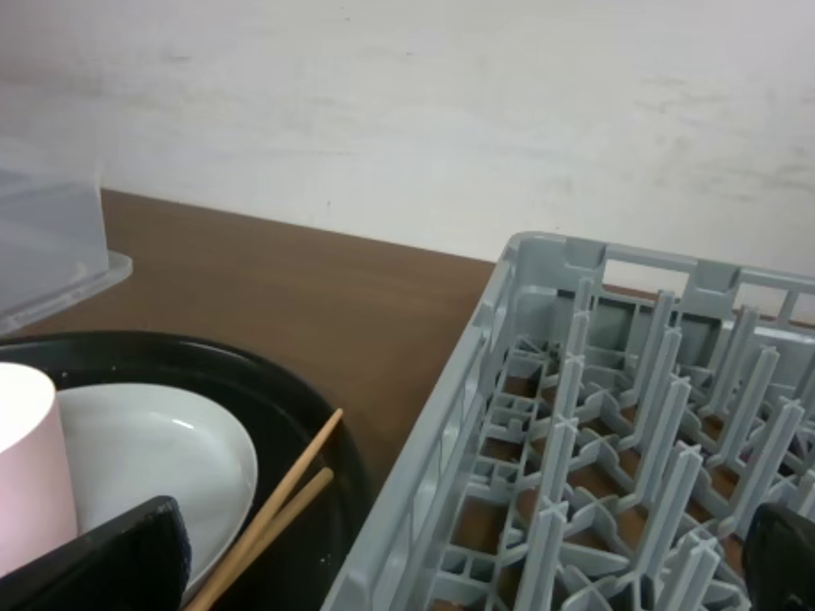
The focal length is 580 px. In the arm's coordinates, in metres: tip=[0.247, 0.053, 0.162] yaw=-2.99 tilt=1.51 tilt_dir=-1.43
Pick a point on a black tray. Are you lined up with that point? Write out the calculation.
Black tray: at (269, 606)
Where the gripper would land, going straight down: below the image
Error right in the image ≈ -0.073 m
Error up in the image ≈ 0.101 m
Image right, in the arm's axes = (cos(yaw), sin(yaw)) = (cos(-2.99), sin(-2.99)) = (-0.989, -0.151)
Image up, in the arm's axes = (-sin(yaw), cos(yaw)) = (0.151, -0.989)
Move = error right * image right + error up * image up = -0.073 * (-0.989, -0.151) + 0.101 * (0.151, -0.989) = (0.087, -0.089) m
New position = tip + move = (0.247, 0.053) + (0.087, -0.089) = (0.334, -0.036) m
Length of the move = sqrt(0.087^2 + (-0.089)^2) = 0.124 m
Lined up (within 0.02 m)? 0.124 >= 0.02, so no
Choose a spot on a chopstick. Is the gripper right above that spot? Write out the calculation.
Chopstick: at (233, 565)
Where the gripper would land, going straight down: below the image
Error right in the image ≈ -0.090 m
Error up in the image ≈ 0.109 m
Image right, in the arm's axes = (cos(yaw), sin(yaw)) = (cos(-2.99), sin(-2.99)) = (-0.989, -0.151)
Image up, in the arm's axes = (-sin(yaw), cos(yaw)) = (0.151, -0.989)
Move = error right * image right + error up * image up = -0.090 * (-0.989, -0.151) + 0.109 * (0.151, -0.989) = (0.105, -0.094) m
New position = tip + move = (0.247, 0.053) + (0.105, -0.094) = (0.352, -0.041) m
Length of the move = sqrt(0.105^2 + (-0.094)^2) = 0.141 m
Lined up (within 0.02 m)? 0.141 >= 0.02, so no
